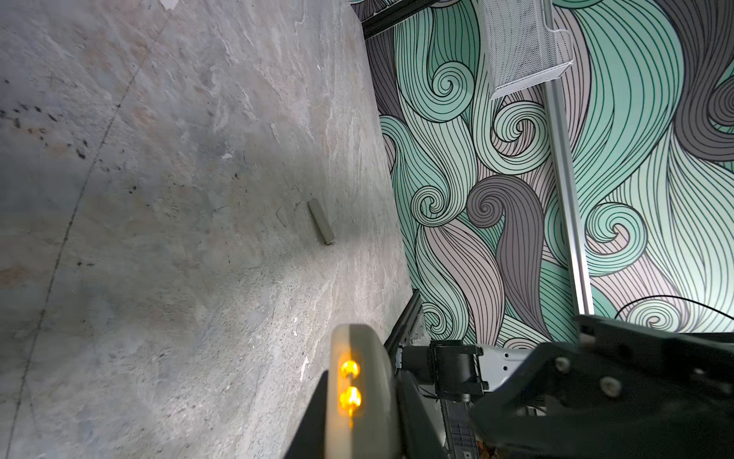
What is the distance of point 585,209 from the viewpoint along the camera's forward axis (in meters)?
0.620

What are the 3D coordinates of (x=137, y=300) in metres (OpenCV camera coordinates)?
(-0.129, 0.035, 0.148)

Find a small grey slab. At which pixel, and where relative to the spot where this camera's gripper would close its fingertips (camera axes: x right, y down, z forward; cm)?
[321, 222], offset (-5.1, -6.7, 24.3)

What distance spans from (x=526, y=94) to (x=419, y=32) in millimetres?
324

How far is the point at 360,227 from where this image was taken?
464 millimetres

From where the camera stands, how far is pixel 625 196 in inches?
23.24

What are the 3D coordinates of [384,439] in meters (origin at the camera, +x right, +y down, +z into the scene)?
(0.006, 0.046, 0.062)

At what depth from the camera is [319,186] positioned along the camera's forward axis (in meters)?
0.355

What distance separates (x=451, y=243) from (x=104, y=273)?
28.67 inches

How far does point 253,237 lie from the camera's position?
234mm

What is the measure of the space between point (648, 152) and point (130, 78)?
882mm

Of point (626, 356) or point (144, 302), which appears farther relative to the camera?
point (144, 302)

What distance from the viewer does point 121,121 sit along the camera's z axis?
0.156m

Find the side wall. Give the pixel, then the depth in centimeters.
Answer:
(516, 199), 67.3 centimeters

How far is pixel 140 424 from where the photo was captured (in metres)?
0.140

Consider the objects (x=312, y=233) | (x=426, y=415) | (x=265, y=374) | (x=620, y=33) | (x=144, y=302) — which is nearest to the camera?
(x=426, y=415)

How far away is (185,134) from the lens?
192 millimetres

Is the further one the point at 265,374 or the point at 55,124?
the point at 265,374

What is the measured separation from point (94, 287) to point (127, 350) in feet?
0.118
